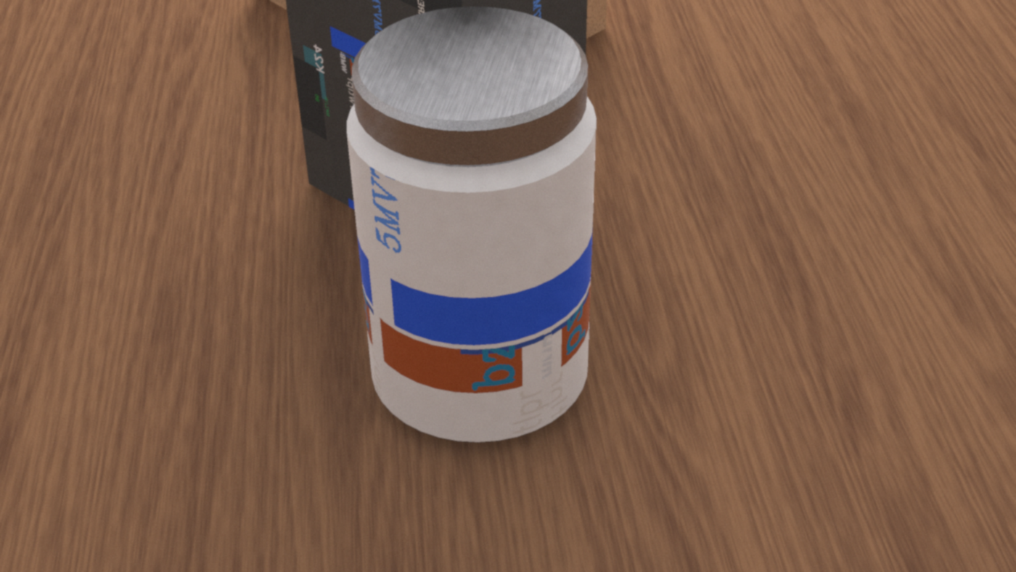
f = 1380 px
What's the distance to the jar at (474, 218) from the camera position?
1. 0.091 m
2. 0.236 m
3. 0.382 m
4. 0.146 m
3
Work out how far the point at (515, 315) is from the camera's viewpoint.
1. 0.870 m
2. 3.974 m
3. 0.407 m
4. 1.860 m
3
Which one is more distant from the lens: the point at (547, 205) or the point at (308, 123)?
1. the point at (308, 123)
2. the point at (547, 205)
1
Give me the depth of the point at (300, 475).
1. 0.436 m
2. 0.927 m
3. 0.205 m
1
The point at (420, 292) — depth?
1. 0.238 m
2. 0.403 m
2
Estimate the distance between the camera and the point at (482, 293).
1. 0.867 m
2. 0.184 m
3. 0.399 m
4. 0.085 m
3
